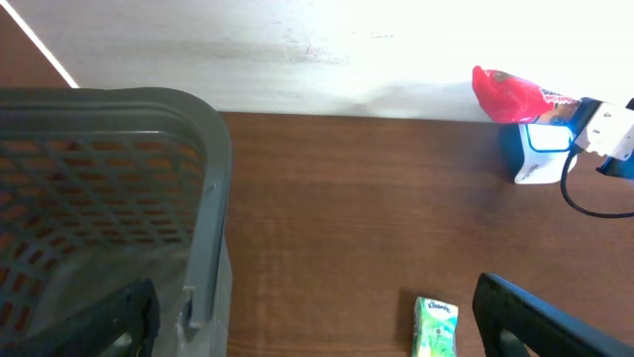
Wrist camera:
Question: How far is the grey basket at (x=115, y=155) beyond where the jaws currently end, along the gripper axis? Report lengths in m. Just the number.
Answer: 0.189

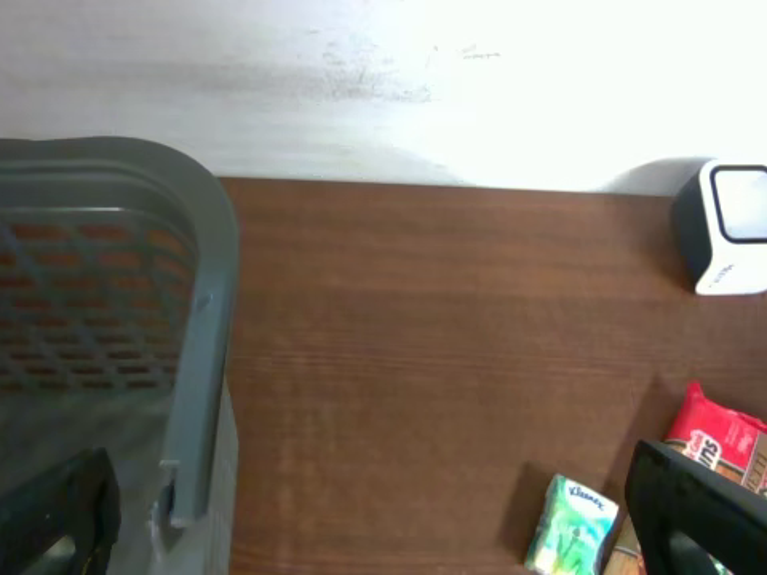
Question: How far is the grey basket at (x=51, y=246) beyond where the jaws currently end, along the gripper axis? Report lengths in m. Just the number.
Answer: 0.191

